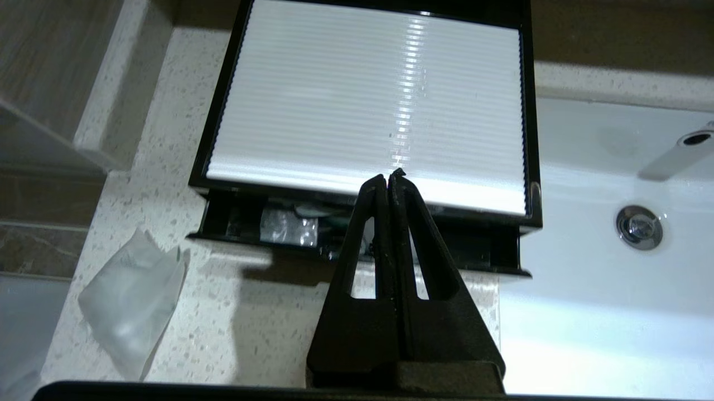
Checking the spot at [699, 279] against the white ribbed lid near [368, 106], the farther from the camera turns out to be the spot at [699, 279].
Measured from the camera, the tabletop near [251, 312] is 259 mm away.
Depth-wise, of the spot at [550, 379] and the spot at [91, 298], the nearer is the spot at [91, 298].
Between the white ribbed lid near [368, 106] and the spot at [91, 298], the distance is 215 mm.
